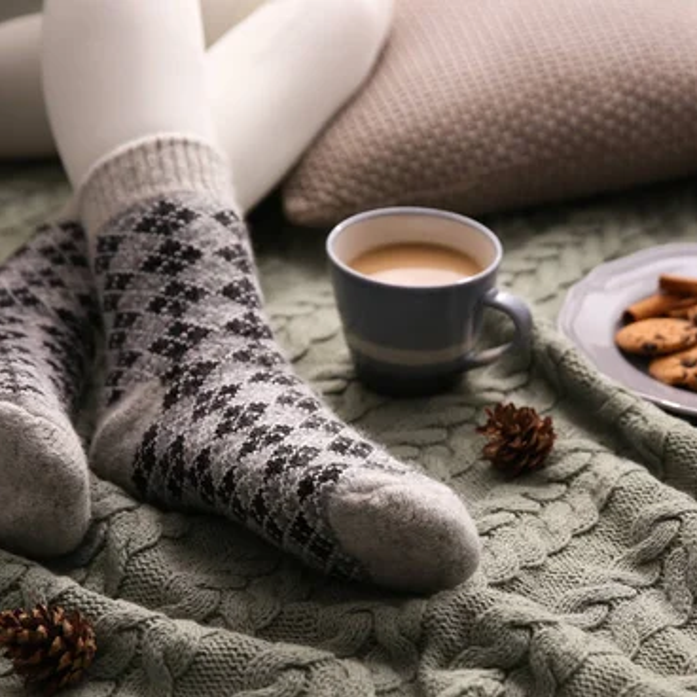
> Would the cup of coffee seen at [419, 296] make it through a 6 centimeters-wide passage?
No
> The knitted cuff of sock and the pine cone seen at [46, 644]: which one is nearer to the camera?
pine cone
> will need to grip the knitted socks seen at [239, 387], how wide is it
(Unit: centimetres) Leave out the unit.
10.0
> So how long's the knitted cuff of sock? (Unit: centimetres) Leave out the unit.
7.5
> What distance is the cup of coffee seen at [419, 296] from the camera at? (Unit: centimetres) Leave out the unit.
96.1
